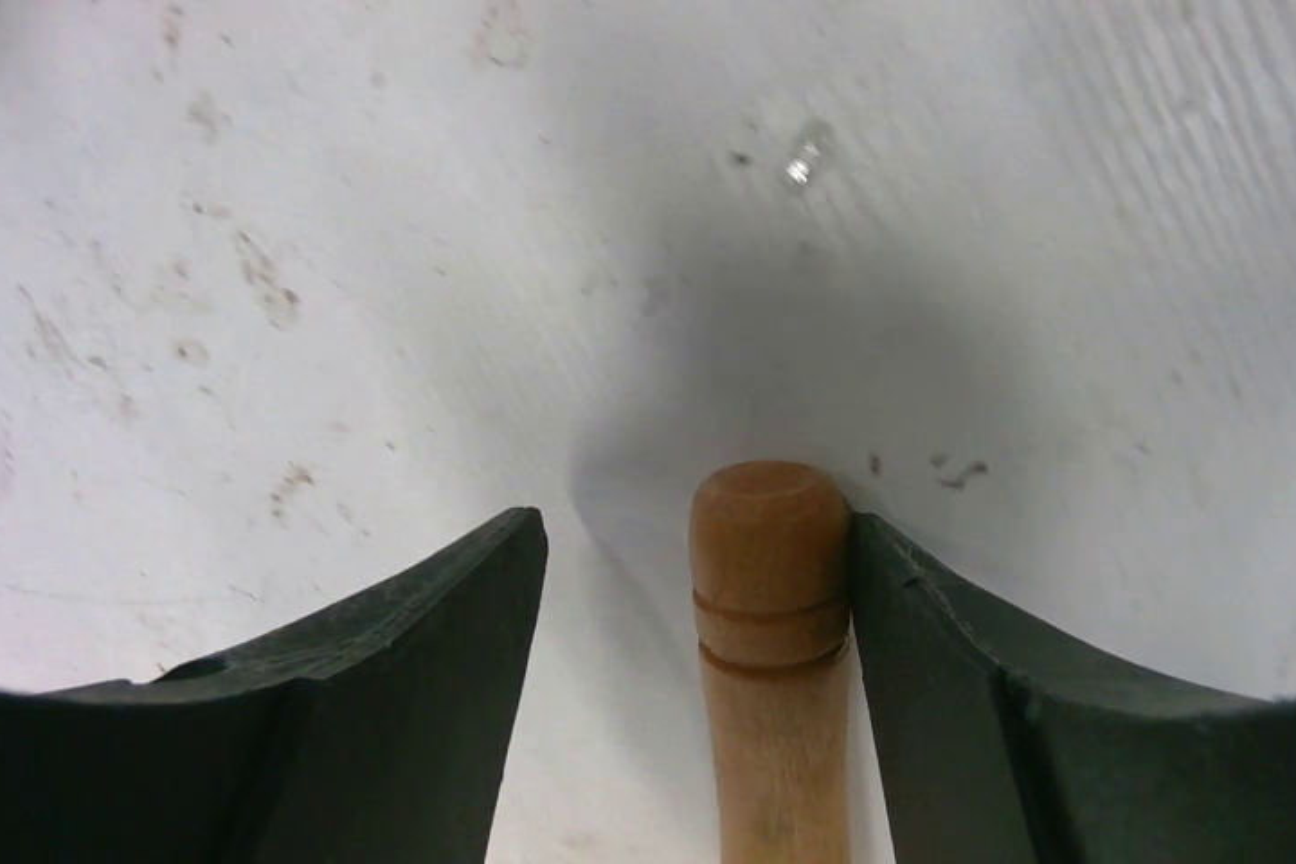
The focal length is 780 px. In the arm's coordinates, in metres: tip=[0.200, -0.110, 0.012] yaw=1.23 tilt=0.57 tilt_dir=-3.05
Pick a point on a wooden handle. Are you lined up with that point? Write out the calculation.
Wooden handle: pixel (771, 508)
Going straight down, the gripper lands at: (694, 530)
Error right in the picture ≈ 0.016 m
Error up in the picture ≈ 0.011 m
Picture right, in the arm's axes = (cos(yaw), sin(yaw)) = (cos(1.23), sin(1.23)) = (0.334, 0.942)
Picture up, in the arm's axes = (-sin(yaw), cos(yaw)) = (-0.942, 0.334)
Move = error right × picture right + error up × picture up = 0.016 × (0.334, 0.942) + 0.011 × (-0.942, 0.334) = (-0.005, 0.019) m
Target = tip + move = (0.200, -0.110) + (-0.005, 0.019) = (0.195, -0.091) m
Length of the move = √((-0.005)² + 0.019²) = 0.01965 m
Lined up (within 0.02 m)? 0.01965 < 0.02, so yes
